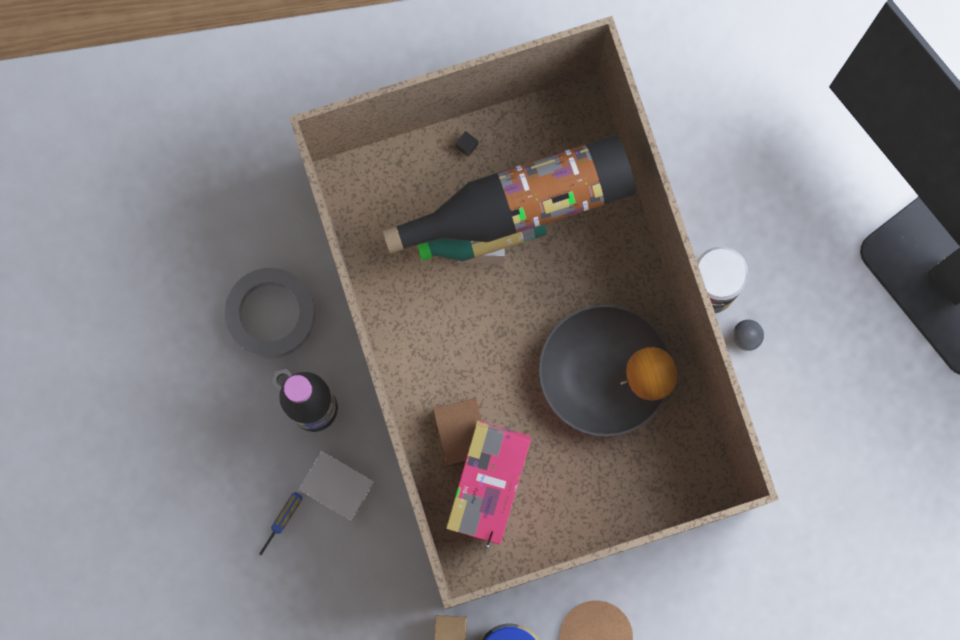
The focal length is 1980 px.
What's the 3D distance the block at (467, 143) to the bottle at (308, 401)?
a. 0.2 meters
b. 0.1 meters
c. 0.4 meters
c.
Please report the distance between the lens and the bottle at (308, 401).
a. 2.3 meters
b. 5.2 meters
c. 7.7 meters
d. 3.4 meters
a.
What depth would a depth sensor at the camera report for the block at (467, 143)?
a. 4.9 meters
b. 2.5 meters
b.
Tell me the distance from the viewpoint to the box at (488, 482).
a. 1.4 meters
b. 2.4 meters
b.
